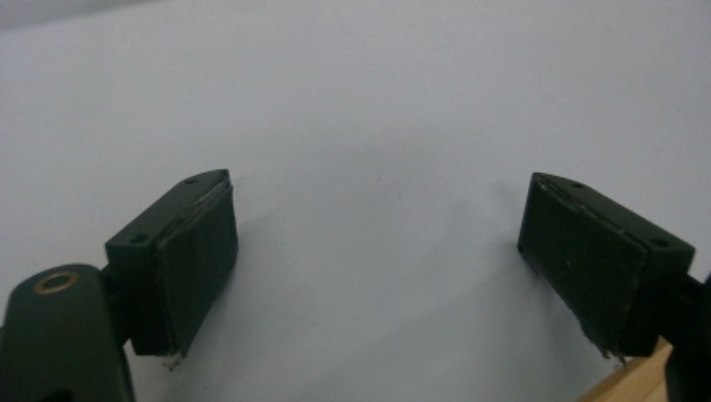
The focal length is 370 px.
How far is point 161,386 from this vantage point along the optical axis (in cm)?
8.3

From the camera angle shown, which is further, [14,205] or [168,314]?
[14,205]

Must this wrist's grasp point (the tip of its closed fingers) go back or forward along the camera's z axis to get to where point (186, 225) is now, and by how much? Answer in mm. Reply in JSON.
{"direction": "back", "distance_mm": 38}

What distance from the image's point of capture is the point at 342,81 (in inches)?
5.70

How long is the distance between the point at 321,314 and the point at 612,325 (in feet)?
0.20

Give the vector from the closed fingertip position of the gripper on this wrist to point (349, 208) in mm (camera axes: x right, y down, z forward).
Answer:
(-7, 7, 4)

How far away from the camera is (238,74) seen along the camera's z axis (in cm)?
14.6

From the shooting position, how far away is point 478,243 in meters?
0.10

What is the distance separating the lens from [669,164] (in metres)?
0.12

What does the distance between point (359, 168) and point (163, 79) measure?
0.294 ft

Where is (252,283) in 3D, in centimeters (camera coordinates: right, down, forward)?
(-2.8, 2.2, 9.7)

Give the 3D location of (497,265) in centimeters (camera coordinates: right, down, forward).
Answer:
(4.0, 1.8, 10.1)

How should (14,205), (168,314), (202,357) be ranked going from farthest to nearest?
(14,205) → (202,357) → (168,314)

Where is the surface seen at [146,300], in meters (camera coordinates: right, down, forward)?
(-0.036, 0.017, 0.061)

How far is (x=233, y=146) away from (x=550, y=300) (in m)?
0.11

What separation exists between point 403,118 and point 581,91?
75 millimetres

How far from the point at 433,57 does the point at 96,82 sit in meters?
0.14

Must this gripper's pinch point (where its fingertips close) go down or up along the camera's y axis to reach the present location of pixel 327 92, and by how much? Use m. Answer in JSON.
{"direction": "up", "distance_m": 0.037}

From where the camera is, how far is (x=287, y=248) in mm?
103

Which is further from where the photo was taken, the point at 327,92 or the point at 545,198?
the point at 327,92

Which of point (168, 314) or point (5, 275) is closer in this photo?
point (168, 314)

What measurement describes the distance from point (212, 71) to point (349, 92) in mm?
57

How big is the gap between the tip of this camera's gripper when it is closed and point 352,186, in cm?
1.0

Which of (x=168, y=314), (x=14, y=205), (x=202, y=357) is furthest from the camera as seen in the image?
(x=14, y=205)

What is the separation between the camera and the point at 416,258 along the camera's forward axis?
102mm

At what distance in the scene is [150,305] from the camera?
62mm

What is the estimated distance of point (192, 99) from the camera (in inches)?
5.42
